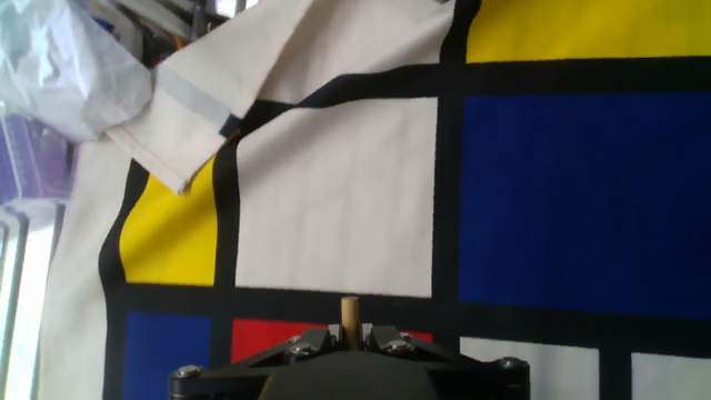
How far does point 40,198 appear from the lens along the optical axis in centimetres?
42.8

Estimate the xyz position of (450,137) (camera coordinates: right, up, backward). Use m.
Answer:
(0.072, 0.046, -0.393)

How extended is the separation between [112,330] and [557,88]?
1.368 feet

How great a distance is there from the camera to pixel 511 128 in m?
0.384

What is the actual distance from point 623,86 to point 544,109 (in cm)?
5.7

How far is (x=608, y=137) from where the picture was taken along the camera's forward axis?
0.367 meters

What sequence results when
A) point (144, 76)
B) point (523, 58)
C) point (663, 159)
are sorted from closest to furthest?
1. point (663, 159)
2. point (523, 58)
3. point (144, 76)

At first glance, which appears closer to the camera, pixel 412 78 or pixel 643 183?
pixel 643 183

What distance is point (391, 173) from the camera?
1.313ft

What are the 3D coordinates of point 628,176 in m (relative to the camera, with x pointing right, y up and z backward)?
(0.192, 0.014, -0.361)

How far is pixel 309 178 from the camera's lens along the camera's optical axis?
16.32 inches

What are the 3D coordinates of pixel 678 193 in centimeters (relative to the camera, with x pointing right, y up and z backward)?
(22.2, 0.1, -35.1)

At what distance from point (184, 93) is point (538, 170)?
0.956 ft

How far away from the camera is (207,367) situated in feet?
1.351

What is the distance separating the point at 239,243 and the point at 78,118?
0.561 feet

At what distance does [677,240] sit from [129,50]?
44.2cm

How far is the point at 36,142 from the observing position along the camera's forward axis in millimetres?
437

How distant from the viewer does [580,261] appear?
0.359m

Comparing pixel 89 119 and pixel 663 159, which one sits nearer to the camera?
pixel 663 159

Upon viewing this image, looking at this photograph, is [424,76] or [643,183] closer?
[643,183]

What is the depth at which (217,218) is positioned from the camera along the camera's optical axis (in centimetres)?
42.6

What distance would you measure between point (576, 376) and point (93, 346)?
392 millimetres

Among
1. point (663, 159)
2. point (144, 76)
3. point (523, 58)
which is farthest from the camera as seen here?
point (144, 76)
